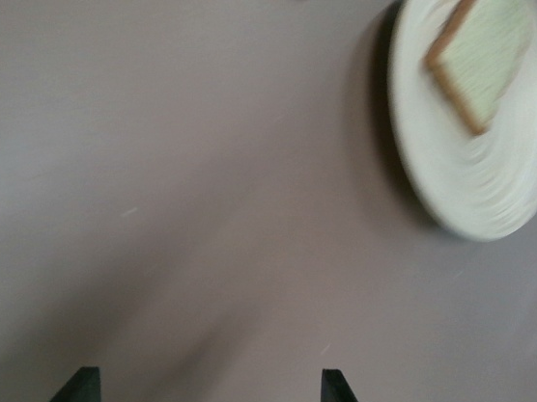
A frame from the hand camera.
How far above or below the gripper's pointing line does the plate at (465, 183) sit in the in-hand camera? In centimeters, please. A rough figure will do. Use a full sentence. For the arm to point straight at the plate at (465, 183), its up/down shift in the gripper's own frame is 10 centimetres up.
To get my fingers lined up with the plate at (465, 183), which way and how far do I move sideways? In centimeters, please. A rough figure will do. Use a full sentence. Compared with the fingertips, the plate at (465, 183) sits off to the side by 25 centimetres to the right.
Estimate how much forward motion is left before the fingertips come level with the plate at (465, 183). In centimeters, please. A rough figure will do. Use a full sentence. Measured along the approach axis, the fingertips are short of the plate at (465, 183) by 24 centimetres.
